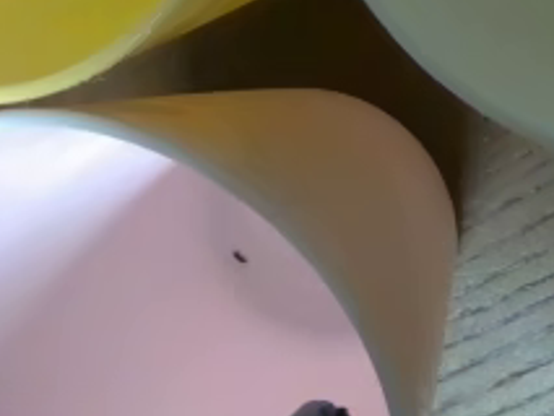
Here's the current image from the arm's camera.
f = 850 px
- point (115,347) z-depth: 0.161 metres
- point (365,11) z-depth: 0.164 metres
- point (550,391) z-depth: 0.171 metres
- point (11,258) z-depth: 0.142 metres
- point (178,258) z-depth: 0.178 metres
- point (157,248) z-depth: 0.174 metres
